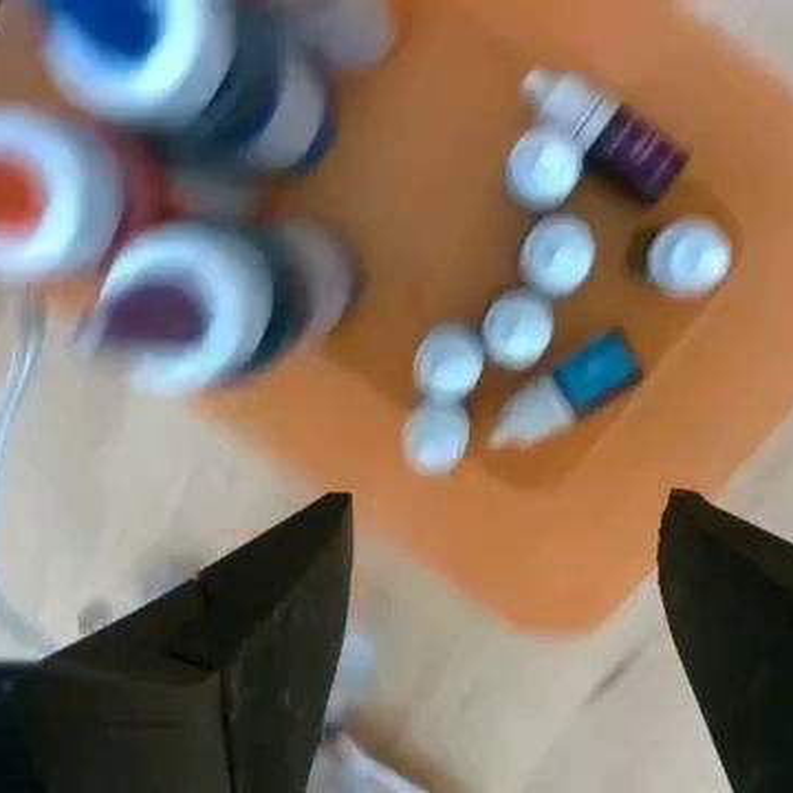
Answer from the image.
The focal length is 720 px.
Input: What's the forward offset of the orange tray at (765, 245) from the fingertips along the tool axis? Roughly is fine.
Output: 0.12 meters.
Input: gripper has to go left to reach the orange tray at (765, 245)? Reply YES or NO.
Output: NO.
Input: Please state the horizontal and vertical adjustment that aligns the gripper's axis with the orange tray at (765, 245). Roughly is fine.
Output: Right by 0.09 meters; up by 0.03 meters.
